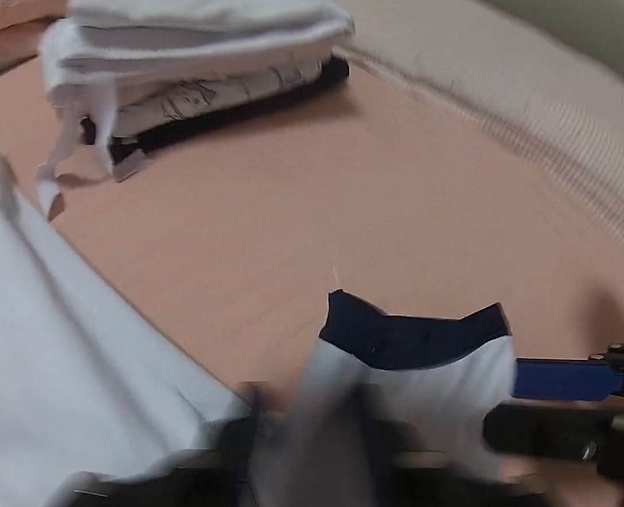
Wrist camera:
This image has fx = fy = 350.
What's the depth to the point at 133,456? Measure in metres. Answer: The scene depth at the point at 133,456 is 0.114 m.
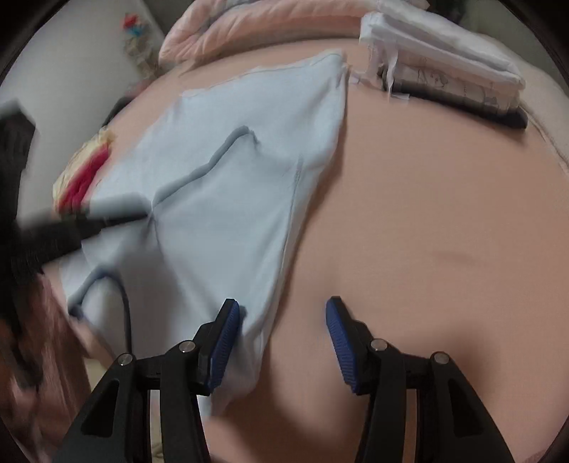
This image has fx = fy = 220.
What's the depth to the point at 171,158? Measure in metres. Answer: The scene depth at the point at 171,158 is 0.222 m.
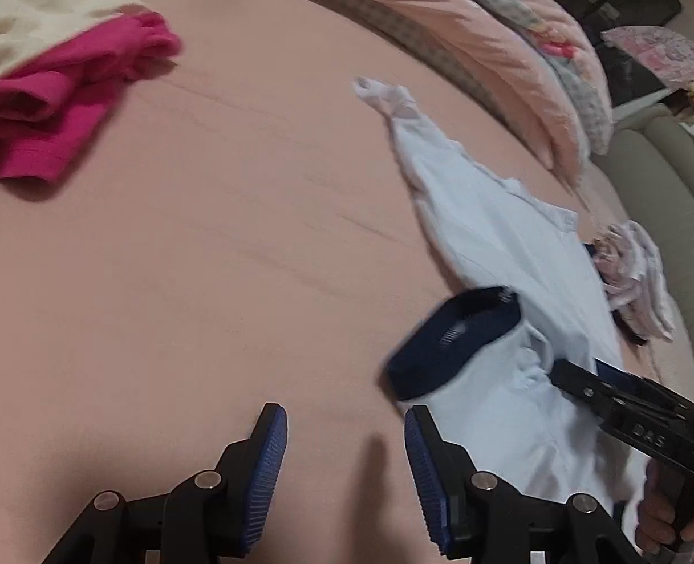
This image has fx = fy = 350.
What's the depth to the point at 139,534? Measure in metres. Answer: The scene depth at the point at 139,534 is 0.050 m.
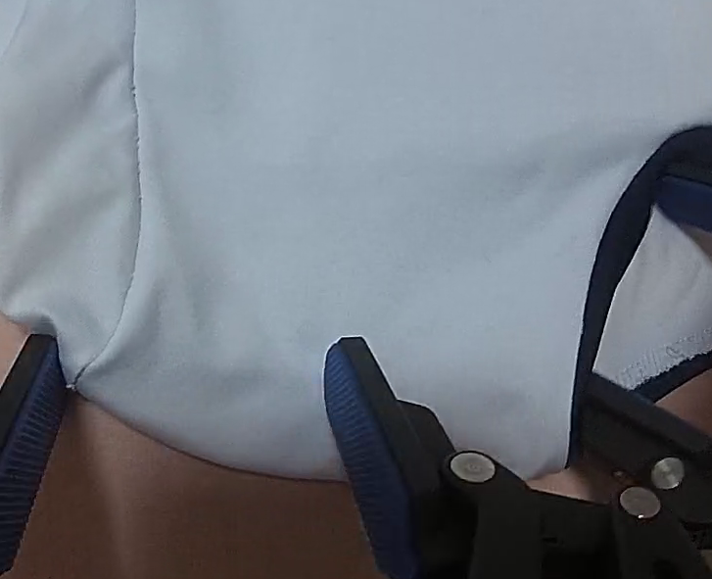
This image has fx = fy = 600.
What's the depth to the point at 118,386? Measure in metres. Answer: The scene depth at the point at 118,386 is 0.113 m.
